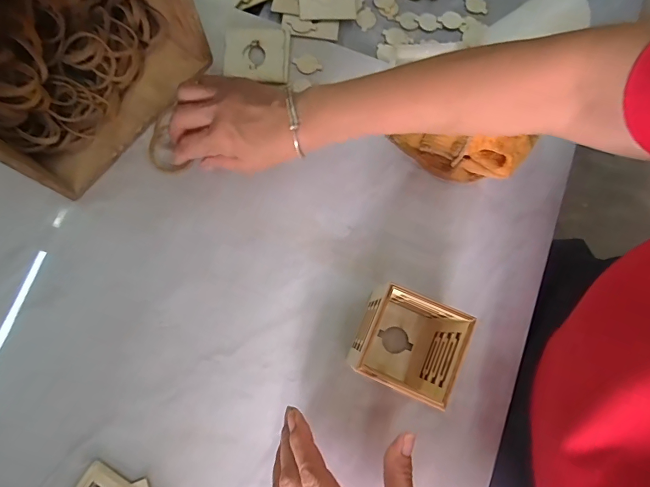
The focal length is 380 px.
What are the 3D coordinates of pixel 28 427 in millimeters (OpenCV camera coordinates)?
(-242, 150, 313)

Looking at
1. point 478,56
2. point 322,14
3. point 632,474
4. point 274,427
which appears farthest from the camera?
point 322,14

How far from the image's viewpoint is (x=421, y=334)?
34.3 centimetres

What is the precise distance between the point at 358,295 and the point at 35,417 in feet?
0.944

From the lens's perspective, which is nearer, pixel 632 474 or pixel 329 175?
pixel 632 474

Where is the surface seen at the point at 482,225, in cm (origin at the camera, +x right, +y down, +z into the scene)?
(15.2, -1.7, 37.0)

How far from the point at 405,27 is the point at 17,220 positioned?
0.446 metres

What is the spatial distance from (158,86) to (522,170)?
0.370m

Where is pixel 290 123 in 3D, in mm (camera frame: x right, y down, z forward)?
(-28, -98, 311)

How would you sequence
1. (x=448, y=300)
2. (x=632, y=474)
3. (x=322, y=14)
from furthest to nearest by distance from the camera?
(x=322, y=14) → (x=448, y=300) → (x=632, y=474)

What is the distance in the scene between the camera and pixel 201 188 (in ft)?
1.215

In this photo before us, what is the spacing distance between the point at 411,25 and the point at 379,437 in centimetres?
42.4

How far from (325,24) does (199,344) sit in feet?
1.166

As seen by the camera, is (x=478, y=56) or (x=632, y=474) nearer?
(x=632, y=474)

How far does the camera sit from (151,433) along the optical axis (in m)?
0.324

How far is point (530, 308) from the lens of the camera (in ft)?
1.165

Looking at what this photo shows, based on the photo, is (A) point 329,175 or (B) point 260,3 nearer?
(A) point 329,175

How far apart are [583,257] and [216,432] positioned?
44.5 cm

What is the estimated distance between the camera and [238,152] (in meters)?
0.312

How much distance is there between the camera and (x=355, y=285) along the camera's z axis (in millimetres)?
358

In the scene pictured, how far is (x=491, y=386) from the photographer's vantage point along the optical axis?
1.117 ft

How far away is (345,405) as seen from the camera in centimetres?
33.4

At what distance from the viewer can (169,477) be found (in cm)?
31.9
